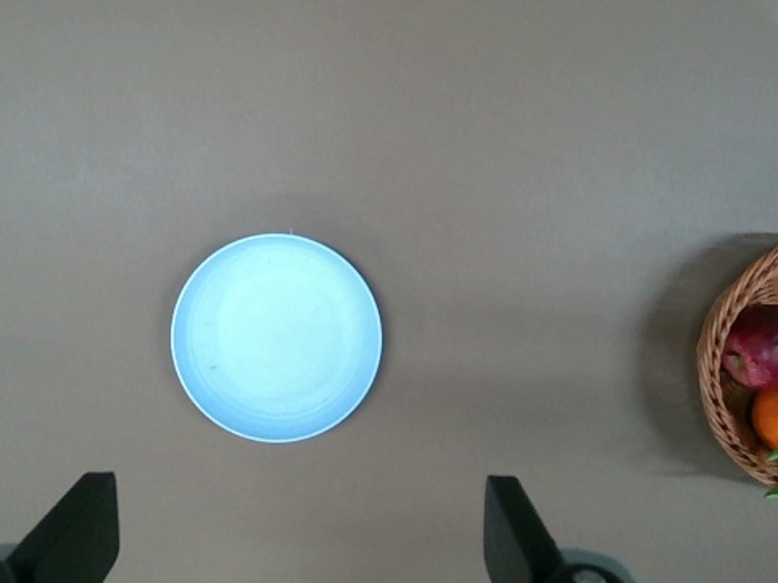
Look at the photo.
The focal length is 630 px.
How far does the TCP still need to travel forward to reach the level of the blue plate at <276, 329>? about 17.4 inches
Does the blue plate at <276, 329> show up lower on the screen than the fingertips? no
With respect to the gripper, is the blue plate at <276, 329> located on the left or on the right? left
